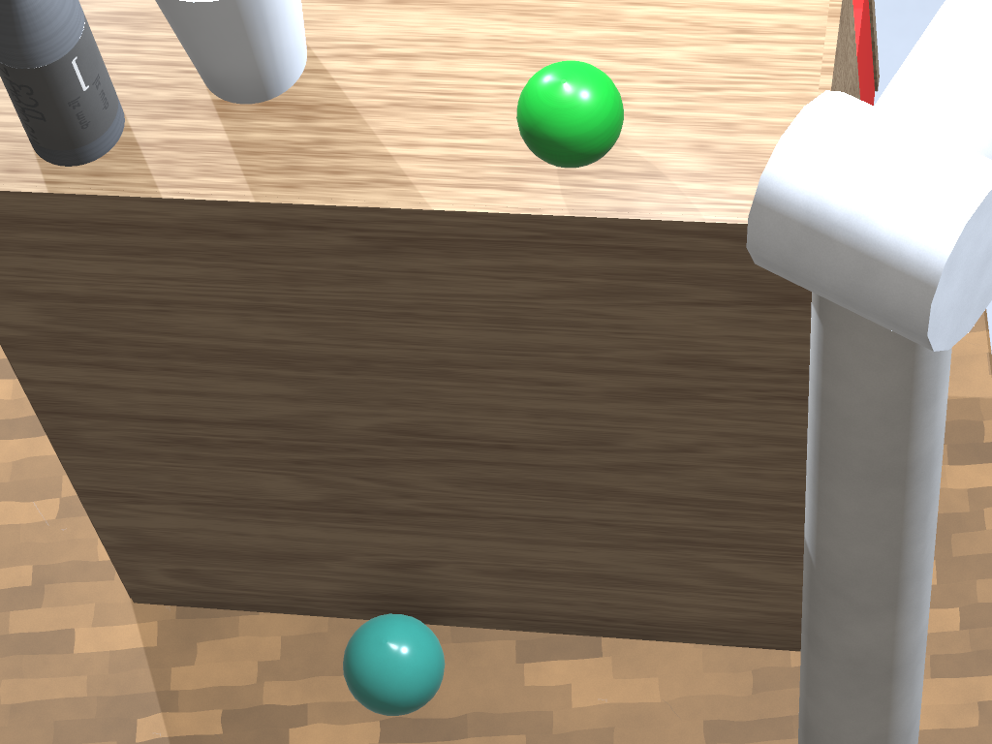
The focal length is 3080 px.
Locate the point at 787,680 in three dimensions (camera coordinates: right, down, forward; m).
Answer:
(0.190, 0.201, 2.007)

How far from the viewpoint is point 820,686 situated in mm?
1637

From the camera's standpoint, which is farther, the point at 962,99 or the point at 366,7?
the point at 366,7

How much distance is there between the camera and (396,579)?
2.019m

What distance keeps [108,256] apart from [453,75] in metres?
0.223

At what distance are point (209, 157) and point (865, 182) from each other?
465 millimetres

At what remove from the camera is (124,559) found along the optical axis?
6.744 feet

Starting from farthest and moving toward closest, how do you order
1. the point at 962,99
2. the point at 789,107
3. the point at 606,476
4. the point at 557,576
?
the point at 557,576 > the point at 606,476 > the point at 789,107 > the point at 962,99

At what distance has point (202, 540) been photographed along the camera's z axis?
201.4 centimetres

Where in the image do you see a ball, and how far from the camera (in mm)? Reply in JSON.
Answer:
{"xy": [393, 665], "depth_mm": 1983}

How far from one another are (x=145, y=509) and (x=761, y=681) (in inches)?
16.36

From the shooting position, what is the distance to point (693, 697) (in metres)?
2.010

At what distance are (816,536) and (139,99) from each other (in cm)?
46.2

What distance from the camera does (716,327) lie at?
5.579 ft

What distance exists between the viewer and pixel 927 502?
1511 mm

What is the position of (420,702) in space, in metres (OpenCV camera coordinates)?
(-0.049, 0.215, 2.001)

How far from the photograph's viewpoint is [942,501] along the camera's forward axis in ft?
6.763

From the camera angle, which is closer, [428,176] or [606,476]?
[428,176]
